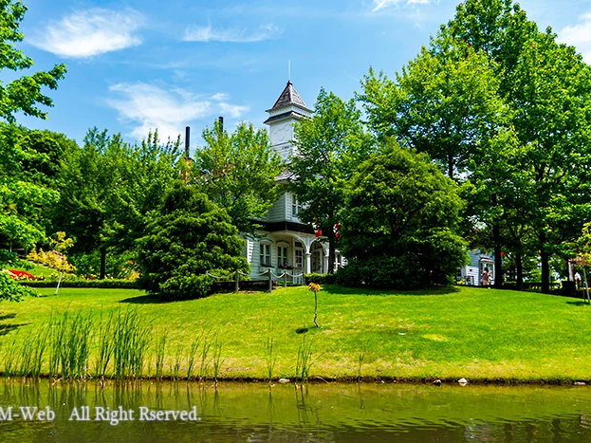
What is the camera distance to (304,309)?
1830 cm

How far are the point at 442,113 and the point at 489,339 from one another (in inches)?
627

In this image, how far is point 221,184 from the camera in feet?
106

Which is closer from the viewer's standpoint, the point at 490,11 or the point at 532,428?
the point at 532,428

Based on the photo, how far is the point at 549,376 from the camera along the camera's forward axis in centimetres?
1253

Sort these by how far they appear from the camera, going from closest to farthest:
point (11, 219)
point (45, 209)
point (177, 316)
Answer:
point (11, 219), point (177, 316), point (45, 209)

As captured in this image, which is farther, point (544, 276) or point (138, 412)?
point (544, 276)

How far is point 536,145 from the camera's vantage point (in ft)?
91.1

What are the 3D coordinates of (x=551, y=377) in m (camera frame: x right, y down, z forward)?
(6.25, 3.80, 12.51)

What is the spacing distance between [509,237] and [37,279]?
2872 cm

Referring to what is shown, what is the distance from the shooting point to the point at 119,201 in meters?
31.1

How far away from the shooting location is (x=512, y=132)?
88.3 ft

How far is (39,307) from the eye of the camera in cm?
2059

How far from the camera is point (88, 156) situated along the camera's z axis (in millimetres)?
35612

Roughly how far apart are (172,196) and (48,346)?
35.2 ft

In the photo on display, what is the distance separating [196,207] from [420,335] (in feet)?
41.9

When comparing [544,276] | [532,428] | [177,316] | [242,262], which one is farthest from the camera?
[544,276]

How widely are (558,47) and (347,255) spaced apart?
59.1 feet

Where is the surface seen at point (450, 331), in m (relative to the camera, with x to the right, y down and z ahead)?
(4.70, 3.35, 15.50)

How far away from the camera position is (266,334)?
1578 cm

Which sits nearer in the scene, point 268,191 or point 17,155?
point 17,155

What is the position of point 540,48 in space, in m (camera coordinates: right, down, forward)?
(13.99, -9.88, 29.27)

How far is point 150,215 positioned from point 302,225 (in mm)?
13821
